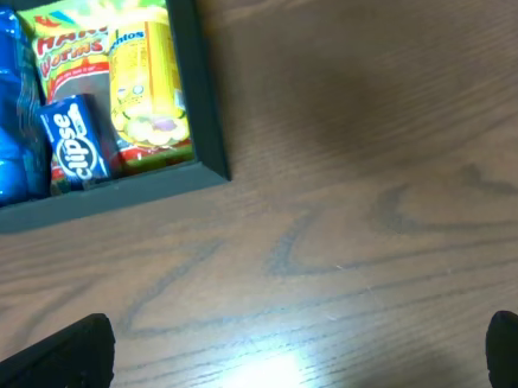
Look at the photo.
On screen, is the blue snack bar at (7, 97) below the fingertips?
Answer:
no
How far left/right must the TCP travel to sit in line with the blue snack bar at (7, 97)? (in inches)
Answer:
left: 9.2 in
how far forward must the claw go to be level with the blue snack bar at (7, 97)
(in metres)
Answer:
0.242 m
